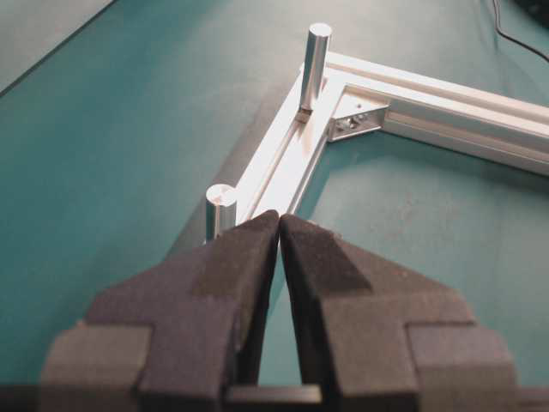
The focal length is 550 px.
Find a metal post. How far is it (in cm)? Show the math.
Position in the image: (220, 195)
Edges: (206, 212), (236, 212)
Size in pixels = 236 − 206 = 30 px
Actual size ≈ 1.1 cm
Distance from the camera = focal length × actual size ÷ size in pixels = 550 × 1.1 ÷ 30 = 20.2 cm
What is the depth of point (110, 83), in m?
0.387
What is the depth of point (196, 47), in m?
0.427
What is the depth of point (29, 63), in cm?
39.8
